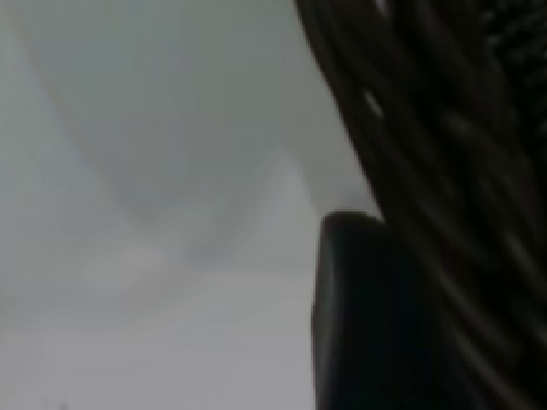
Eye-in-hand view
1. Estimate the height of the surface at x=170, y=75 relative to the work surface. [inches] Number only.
0.0
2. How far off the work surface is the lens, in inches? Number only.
8.1
